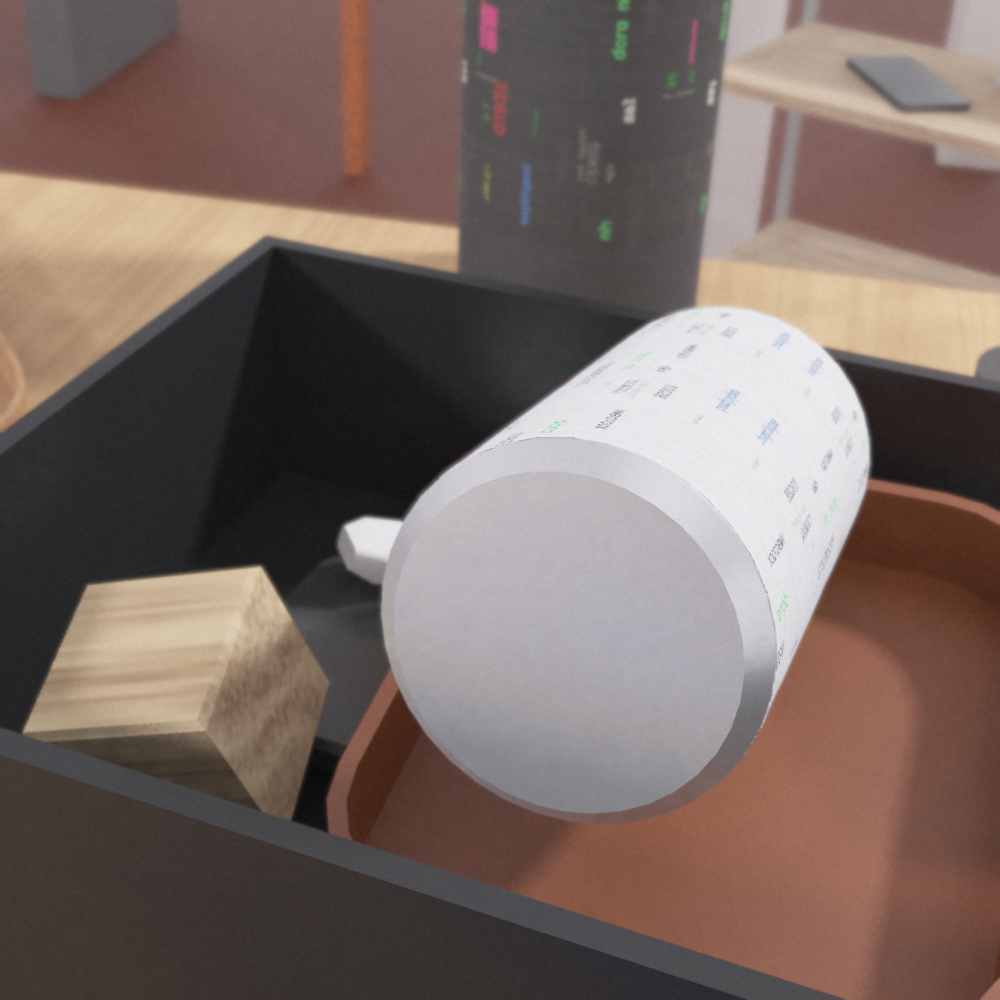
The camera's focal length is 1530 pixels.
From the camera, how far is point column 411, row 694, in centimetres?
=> 25.4 cm
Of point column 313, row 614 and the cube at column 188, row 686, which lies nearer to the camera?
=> The cube at column 188, row 686
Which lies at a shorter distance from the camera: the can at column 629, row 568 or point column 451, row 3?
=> The can at column 629, row 568
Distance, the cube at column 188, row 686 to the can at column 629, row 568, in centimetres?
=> 9.8 cm
